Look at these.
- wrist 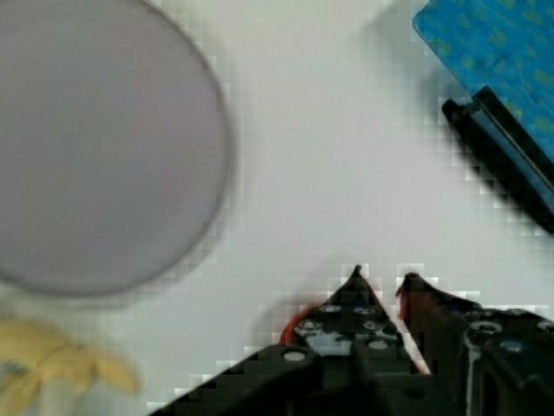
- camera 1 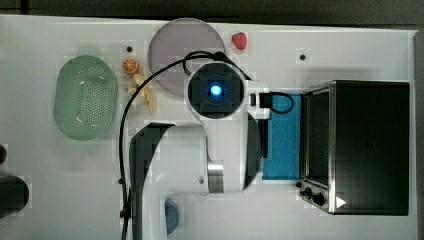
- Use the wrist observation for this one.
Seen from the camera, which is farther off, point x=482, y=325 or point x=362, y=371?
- Point x=482, y=325
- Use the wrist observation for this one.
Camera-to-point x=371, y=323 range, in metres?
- 0.13 m
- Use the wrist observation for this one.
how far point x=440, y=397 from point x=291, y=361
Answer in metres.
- 0.03 m
